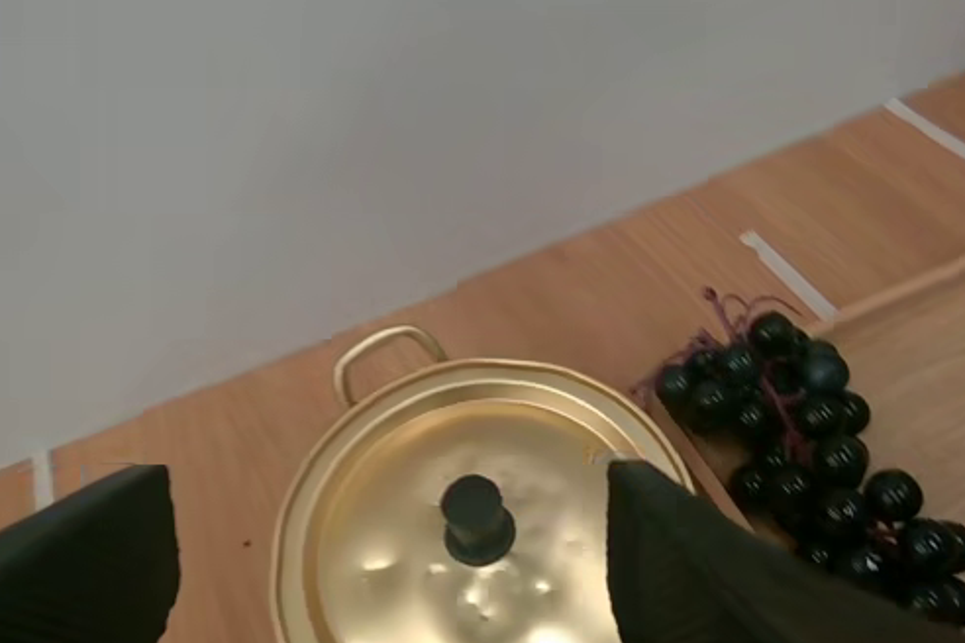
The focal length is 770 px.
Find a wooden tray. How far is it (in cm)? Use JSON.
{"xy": [964, 355], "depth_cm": 38.8}
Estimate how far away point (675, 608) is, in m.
0.088
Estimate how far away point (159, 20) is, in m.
0.315
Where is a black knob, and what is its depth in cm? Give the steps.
Pixel: (481, 532)
Edge pixels: (461, 477), (489, 563)
Span in the image = sqrt((489 - 461)^2 + (563 - 477)^2) = 90 px
Actual span ≈ 3.4 cm
Distance = focal length * actual span / span in the image = 770 * 3.4 / 90 = 29.1 cm
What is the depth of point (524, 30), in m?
0.387
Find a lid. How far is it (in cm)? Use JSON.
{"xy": [446, 622], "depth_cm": 27.8}
